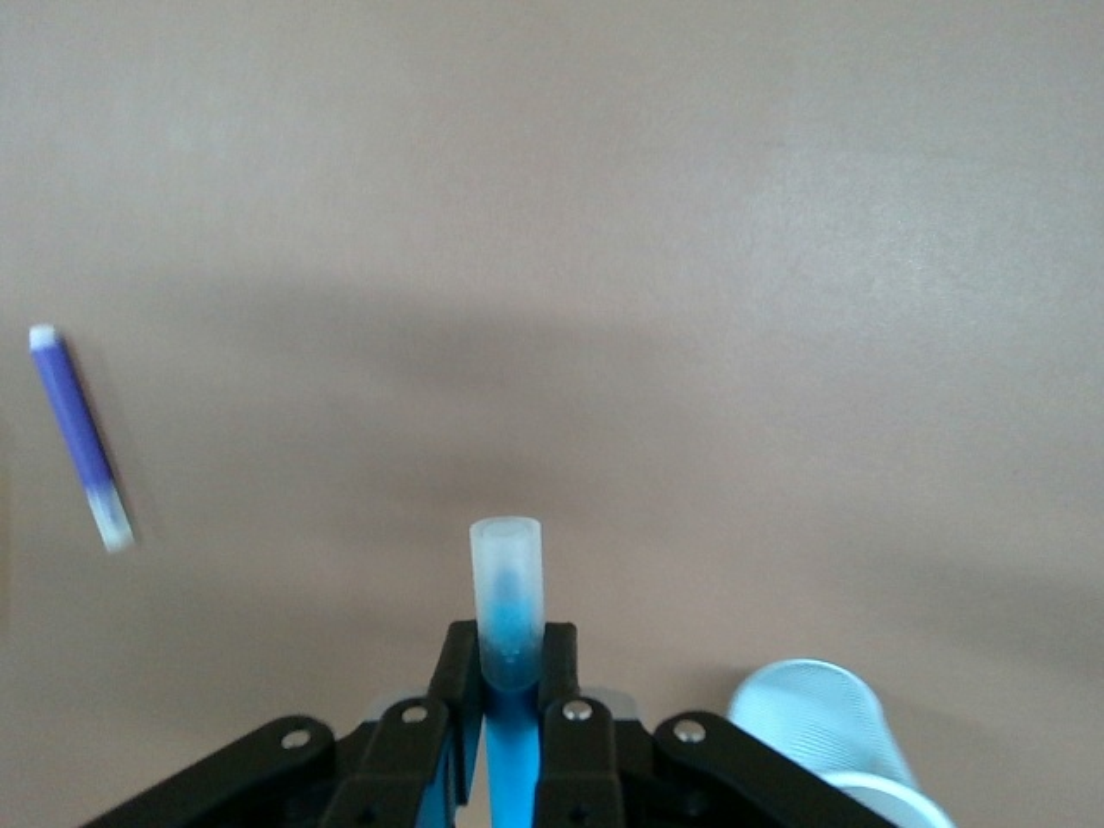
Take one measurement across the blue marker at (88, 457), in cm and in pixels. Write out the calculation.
Real size: about 14.2 cm
Endpoints: (38, 324), (122, 547)
Size in pixels = sqrt((122 - 38)^2 + (547 - 324)^2) = 238 px
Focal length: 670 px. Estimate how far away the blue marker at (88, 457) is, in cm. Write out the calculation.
Distance from the camera = focal length * real size / size in pixels = 670 * 14.2 / 238 = 40.0 cm
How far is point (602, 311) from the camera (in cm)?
34.5
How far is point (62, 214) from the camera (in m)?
0.379
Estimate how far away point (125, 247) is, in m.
0.377
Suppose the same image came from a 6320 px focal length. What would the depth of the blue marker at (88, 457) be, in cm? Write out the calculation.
Distance from the camera = focal length * real size / size in pixels = 6320 * 14.2 / 238 = 377.1 cm
